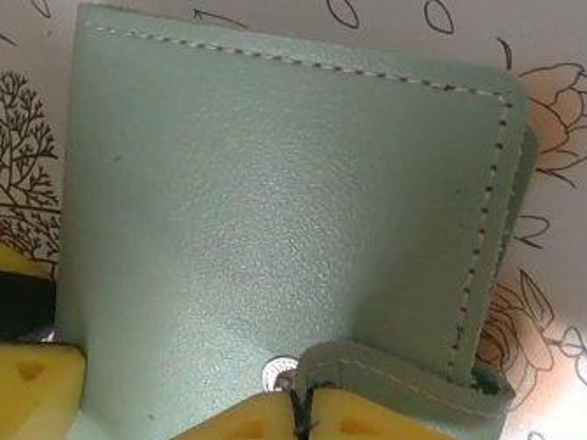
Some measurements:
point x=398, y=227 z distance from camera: 0.098 m
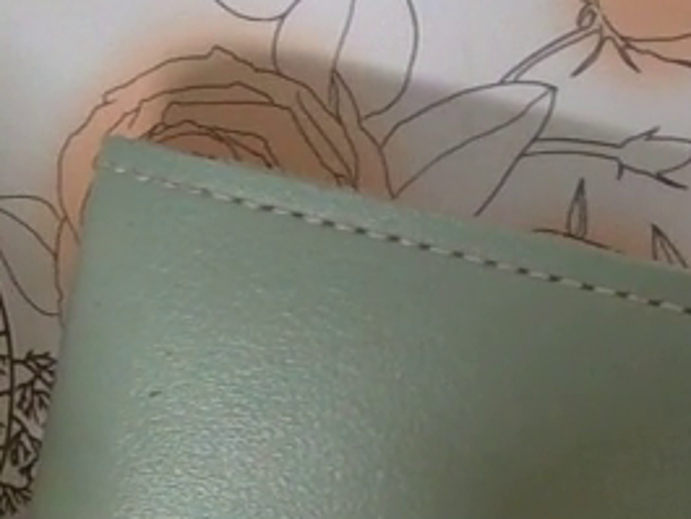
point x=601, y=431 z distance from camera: 0.091 m
